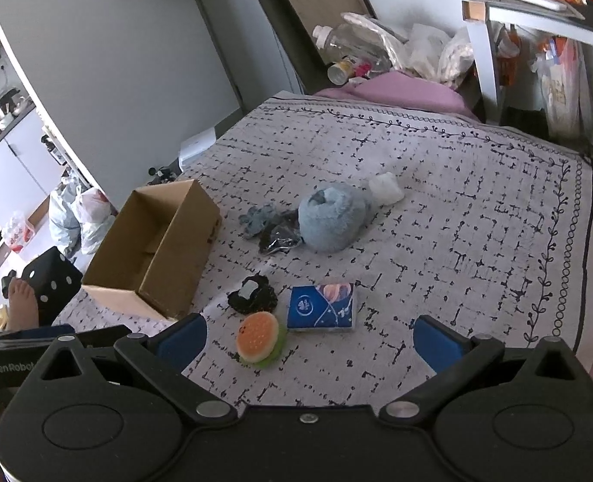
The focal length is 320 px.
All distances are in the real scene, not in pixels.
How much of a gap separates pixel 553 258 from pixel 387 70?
2.007ft

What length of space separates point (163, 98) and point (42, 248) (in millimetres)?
1326

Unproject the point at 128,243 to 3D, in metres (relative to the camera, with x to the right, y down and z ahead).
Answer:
(-0.289, 0.004, 0.501)

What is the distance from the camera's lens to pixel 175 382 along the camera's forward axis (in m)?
0.07

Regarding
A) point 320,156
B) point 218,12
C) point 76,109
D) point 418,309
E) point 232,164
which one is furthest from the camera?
point 218,12

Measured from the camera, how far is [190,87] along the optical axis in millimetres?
1475

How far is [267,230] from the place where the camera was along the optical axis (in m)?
0.46

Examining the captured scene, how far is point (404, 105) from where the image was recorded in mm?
606

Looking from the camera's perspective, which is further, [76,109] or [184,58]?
[184,58]

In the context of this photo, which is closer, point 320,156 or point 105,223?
point 320,156

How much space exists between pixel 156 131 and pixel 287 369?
4.827ft

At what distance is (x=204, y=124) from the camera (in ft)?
5.34

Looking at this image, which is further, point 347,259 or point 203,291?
point 203,291

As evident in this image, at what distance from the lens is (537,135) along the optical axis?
677 mm

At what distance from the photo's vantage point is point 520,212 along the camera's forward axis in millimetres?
347

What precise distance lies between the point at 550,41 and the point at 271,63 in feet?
3.95

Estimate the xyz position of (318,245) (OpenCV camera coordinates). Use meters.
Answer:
(0.028, 0.006, 0.403)

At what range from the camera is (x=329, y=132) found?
58.1 cm

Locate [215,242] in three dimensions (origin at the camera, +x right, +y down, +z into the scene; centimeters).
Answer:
(-12.9, 0.3, 50.6)

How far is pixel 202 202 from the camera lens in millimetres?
471

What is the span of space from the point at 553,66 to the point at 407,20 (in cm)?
50.4

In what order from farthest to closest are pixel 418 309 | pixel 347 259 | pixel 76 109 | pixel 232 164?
pixel 76 109 > pixel 232 164 > pixel 347 259 > pixel 418 309

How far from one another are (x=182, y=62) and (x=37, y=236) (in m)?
1.64
